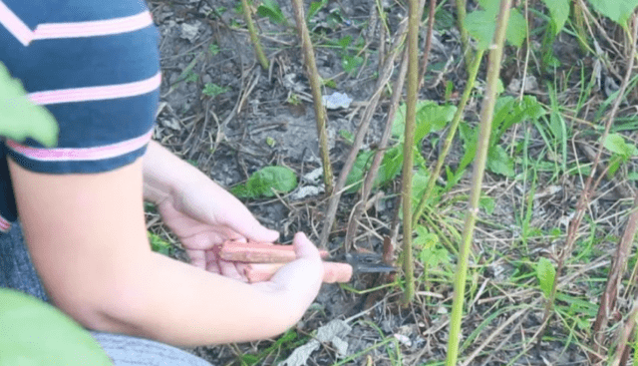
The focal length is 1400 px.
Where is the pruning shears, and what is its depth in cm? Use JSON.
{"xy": [282, 254], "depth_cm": 156.9}
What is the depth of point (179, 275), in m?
1.352
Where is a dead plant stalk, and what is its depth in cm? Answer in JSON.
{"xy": [588, 185], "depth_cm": 159.3}
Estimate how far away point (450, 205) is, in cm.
197.3
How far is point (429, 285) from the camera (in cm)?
186.9
